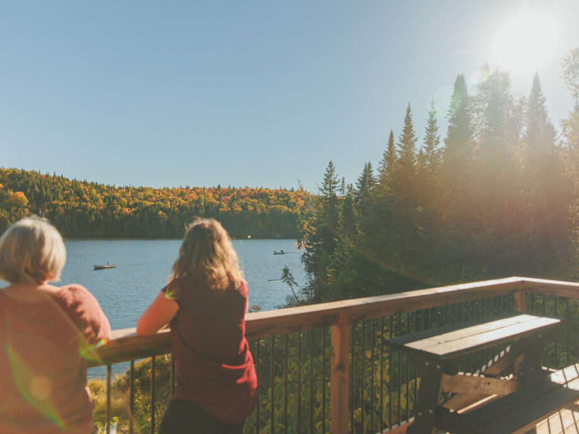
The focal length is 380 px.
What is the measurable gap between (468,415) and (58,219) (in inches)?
3368

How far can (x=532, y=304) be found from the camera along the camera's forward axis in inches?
153

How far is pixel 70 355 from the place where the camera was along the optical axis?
1.30 m

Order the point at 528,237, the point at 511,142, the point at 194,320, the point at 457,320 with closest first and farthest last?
the point at 194,320 → the point at 457,320 → the point at 528,237 → the point at 511,142

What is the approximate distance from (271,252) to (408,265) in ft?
183

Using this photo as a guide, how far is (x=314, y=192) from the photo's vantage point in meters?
39.4

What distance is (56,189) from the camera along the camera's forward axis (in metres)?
69.4

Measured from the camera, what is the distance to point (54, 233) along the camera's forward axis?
1.33 meters

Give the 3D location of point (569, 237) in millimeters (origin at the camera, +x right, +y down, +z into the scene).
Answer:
(8966, 653, 12442)

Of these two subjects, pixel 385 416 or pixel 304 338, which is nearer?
pixel 385 416

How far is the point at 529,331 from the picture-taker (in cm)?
251

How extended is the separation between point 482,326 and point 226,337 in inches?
75.5

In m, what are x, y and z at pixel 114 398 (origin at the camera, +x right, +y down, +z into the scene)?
(-6.76, 7.00, 14.67)

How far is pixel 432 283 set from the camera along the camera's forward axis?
14.7 m

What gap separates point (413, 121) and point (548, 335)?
22951 millimetres

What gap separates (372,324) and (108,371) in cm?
156

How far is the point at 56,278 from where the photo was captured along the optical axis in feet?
4.43

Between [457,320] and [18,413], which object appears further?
[457,320]

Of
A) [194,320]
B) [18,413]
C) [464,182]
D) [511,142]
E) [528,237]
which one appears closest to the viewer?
[18,413]

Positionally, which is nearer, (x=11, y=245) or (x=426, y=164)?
(x=11, y=245)

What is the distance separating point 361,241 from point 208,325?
49.7 feet

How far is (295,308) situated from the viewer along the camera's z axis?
2183 millimetres

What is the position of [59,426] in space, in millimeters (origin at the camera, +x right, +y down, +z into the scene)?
(-776, 707, 1277)
